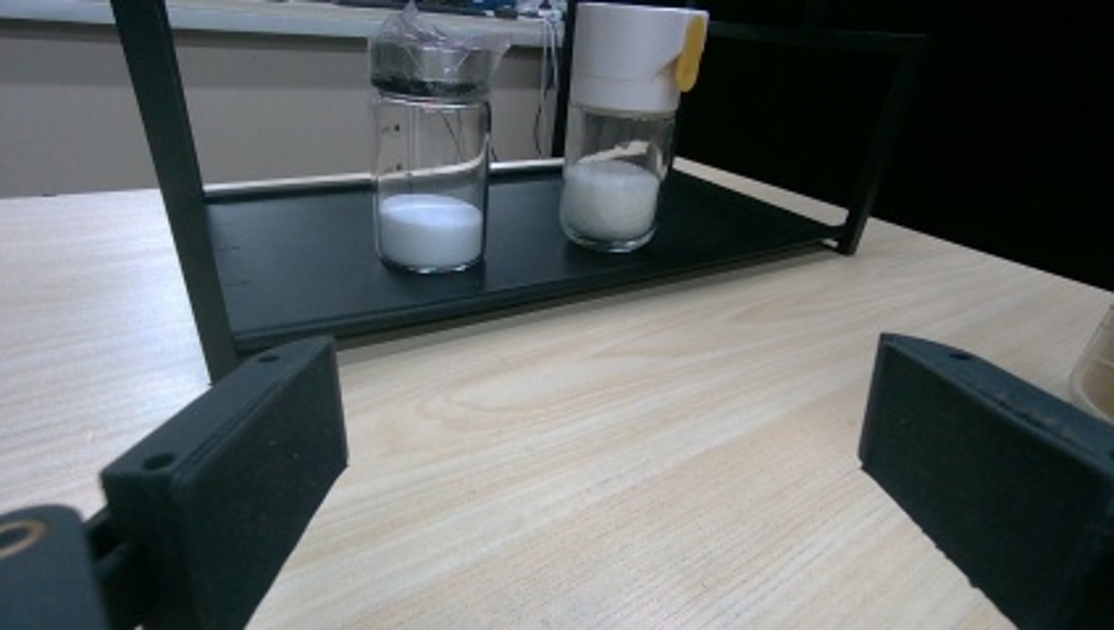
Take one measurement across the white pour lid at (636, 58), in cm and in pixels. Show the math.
True size: about 6.4 cm
Edge pixels: (573, 53), (698, 63)
Apparent size = sqrt((698 - 573)^2 + (63 - 53)^2) = 125 px
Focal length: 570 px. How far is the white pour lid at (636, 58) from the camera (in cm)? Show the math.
Distance from the camera = focal length * true size / apparent size = 570 * 6.4 / 125 = 29.2 cm
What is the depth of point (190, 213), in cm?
17.9
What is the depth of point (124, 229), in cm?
34.2
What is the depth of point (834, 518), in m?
0.18
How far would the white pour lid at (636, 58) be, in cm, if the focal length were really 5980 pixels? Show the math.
Distance from the camera = focal length * true size / apparent size = 5980 * 6.4 / 125 = 306.2 cm
